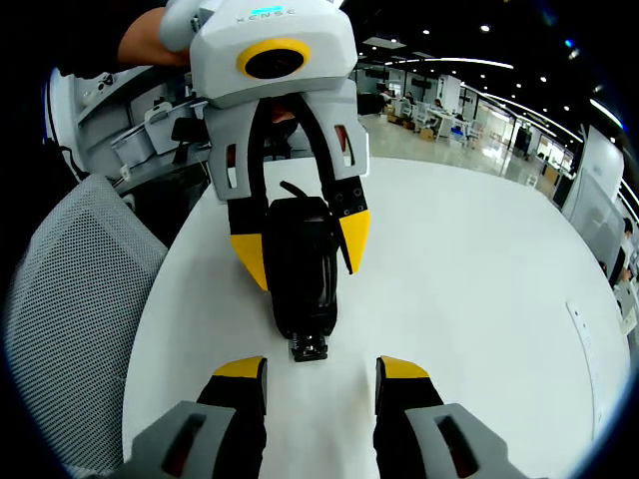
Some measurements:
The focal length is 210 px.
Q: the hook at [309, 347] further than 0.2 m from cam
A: No
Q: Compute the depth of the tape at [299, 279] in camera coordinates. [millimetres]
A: Approximately 118 mm
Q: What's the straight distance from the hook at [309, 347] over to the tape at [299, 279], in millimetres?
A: Approximately 55 mm
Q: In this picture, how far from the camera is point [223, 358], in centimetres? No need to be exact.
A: Approximately 14 cm
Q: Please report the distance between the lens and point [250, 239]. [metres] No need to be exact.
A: Approximately 0.13 m
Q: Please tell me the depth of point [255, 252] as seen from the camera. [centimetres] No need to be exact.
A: Approximately 13 cm
